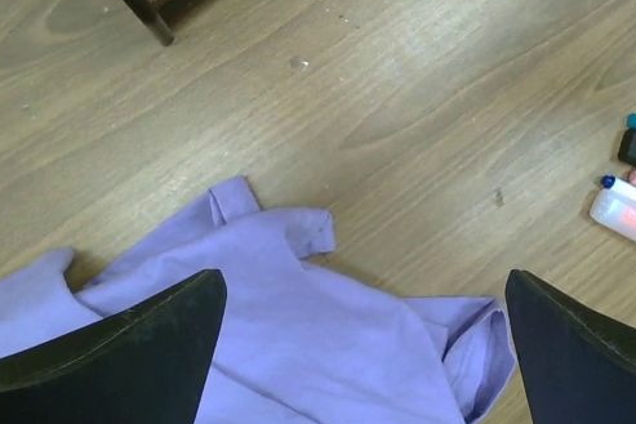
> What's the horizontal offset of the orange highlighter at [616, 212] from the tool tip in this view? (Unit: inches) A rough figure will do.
right 6
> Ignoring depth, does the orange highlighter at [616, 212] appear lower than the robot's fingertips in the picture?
no
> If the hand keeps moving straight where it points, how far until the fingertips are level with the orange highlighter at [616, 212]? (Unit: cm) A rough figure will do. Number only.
14
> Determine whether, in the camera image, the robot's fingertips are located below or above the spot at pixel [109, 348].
above
